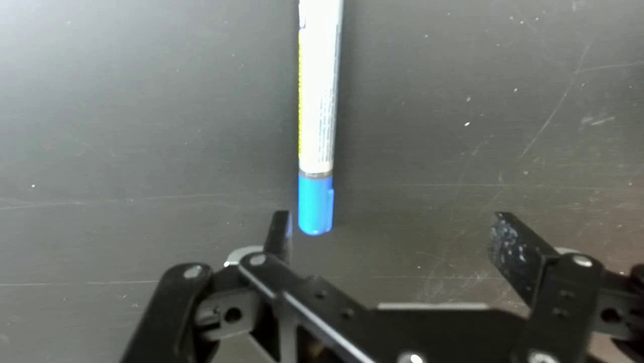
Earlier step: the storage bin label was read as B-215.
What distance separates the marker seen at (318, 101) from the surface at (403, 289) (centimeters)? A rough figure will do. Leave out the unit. 14
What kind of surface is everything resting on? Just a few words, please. A dark, scratched flat surface
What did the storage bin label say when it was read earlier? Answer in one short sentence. The storage bin label said B-215.
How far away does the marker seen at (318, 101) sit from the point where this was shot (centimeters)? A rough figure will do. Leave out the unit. 18
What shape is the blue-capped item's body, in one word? Cylindrical
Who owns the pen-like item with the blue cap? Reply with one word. Unknown
